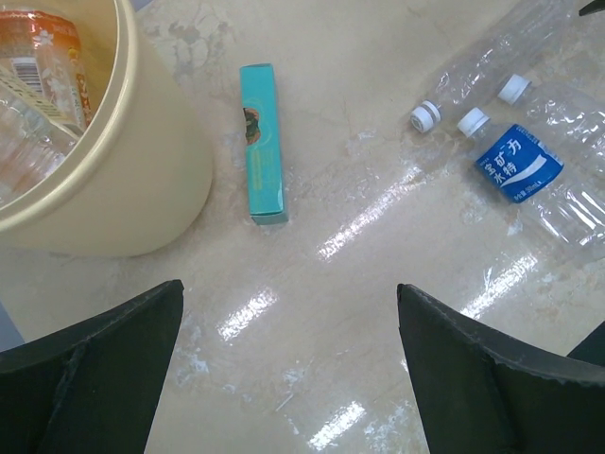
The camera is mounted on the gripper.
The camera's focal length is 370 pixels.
**Could the gripper sweep through the whole left half of the photo and hit the bottle seen at <563, 210>?**
no

**To centre the bottle seen at <563, 210> in a zoomed-in view, which direction should the view window pan, right or left?**
right

**Does the part of the bin seen at <130, 186> fall inside the left half of the frame?**
yes

